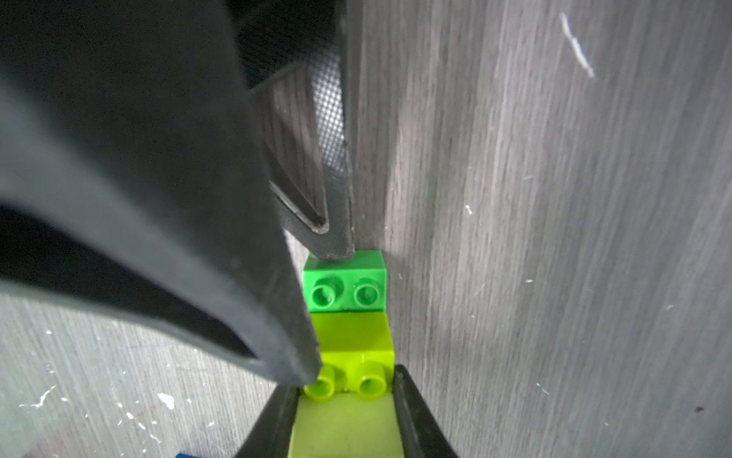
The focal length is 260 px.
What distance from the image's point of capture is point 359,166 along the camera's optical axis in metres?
0.10

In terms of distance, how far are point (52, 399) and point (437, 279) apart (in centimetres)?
22.7

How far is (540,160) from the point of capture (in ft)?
0.32

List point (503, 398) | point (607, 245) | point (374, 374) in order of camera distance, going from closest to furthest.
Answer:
point (374, 374) < point (607, 245) < point (503, 398)

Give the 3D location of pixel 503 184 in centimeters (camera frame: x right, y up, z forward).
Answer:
(5.8, 1.7, 10.1)

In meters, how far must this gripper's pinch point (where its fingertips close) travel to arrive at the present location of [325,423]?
0.02

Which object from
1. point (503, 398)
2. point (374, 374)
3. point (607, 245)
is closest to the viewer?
point (374, 374)

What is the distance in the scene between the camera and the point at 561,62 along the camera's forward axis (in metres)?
0.09

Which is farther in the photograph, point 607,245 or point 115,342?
point 115,342

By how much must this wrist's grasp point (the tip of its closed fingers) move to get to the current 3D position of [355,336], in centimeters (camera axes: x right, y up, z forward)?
(-0.1, 1.7, -0.8)

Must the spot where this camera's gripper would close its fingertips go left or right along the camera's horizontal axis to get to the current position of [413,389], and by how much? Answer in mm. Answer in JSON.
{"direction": "right", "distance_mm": 17}

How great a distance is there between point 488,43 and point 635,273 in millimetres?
109

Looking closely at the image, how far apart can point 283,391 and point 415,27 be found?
11.9 cm

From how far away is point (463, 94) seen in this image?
0.09 meters

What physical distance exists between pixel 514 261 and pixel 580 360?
0.200 feet

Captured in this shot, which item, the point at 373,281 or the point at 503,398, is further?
the point at 503,398

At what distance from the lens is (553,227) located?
0.345 feet

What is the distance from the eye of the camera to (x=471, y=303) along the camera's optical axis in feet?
0.38

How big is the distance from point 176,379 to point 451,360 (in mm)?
145

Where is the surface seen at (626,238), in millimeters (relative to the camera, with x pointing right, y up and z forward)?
(111, -3, 105)

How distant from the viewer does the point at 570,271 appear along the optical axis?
0.11 meters

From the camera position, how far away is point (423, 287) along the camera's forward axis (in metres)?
0.12

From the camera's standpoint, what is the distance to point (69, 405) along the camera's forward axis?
14.9 centimetres

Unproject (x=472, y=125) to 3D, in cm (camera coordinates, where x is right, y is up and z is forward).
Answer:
(4.4, 3.7, 9.6)

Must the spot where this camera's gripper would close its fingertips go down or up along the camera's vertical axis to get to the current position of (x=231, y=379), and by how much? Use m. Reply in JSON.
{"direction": "down", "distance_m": 0.023}

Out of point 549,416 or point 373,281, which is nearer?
point 373,281

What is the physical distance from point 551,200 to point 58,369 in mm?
260
